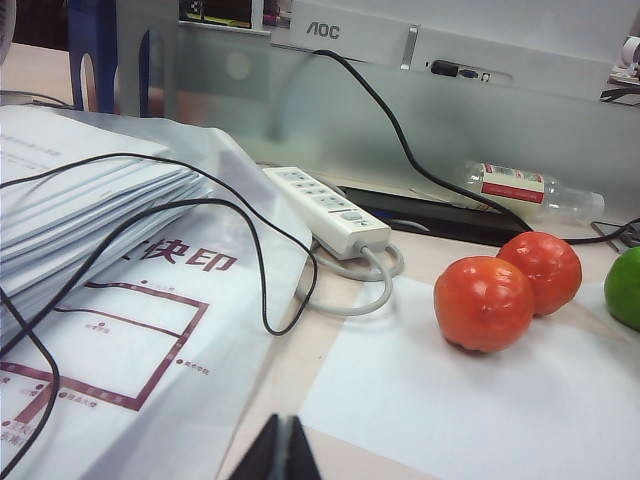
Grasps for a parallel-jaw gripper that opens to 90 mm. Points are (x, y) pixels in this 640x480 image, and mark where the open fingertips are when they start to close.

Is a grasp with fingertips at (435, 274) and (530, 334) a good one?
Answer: Yes

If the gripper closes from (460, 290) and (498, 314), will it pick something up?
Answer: No

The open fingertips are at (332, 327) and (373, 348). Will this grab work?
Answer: No

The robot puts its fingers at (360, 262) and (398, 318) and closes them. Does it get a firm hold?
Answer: No

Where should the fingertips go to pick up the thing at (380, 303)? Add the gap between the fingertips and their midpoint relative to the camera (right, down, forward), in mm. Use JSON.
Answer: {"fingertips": [[366, 295], [401, 303]], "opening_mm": 32, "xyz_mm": [50, 52, 408]}

